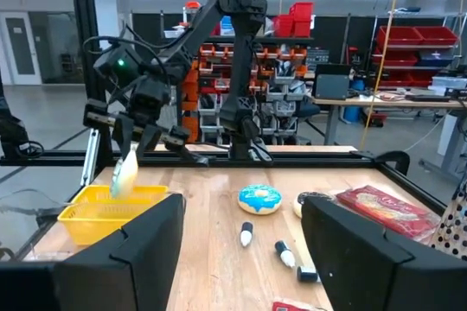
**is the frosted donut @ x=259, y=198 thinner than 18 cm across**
Yes

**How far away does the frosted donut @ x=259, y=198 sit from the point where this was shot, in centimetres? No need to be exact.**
Approximately 53 cm

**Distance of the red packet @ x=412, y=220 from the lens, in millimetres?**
Approximately 488 mm

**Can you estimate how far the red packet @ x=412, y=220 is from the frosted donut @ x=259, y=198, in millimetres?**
Approximately 268 mm

